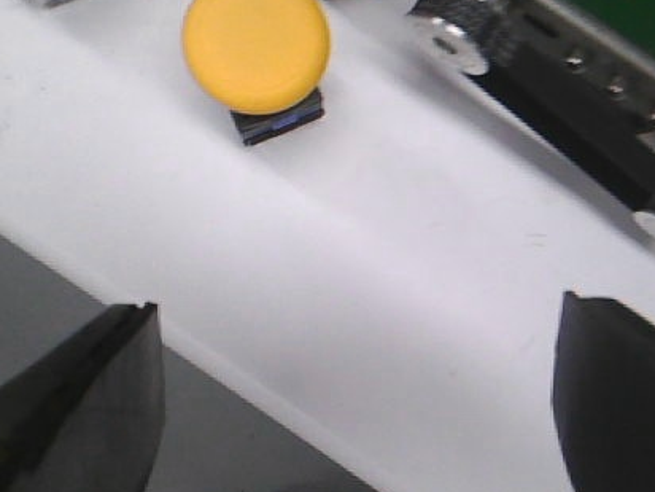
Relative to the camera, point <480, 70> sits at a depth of 21.5 centimeters.
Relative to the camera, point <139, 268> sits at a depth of 26.7 centimeters.
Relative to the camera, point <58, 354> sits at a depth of 9.9 centimeters.
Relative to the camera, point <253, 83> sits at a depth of 19.6 centimeters.
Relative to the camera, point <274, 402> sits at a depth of 27.1 centimeters.
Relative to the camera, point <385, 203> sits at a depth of 27.1 centimeters.
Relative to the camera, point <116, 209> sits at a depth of 26.7 centimeters.
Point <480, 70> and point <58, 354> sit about 15.2 centimeters from each other.
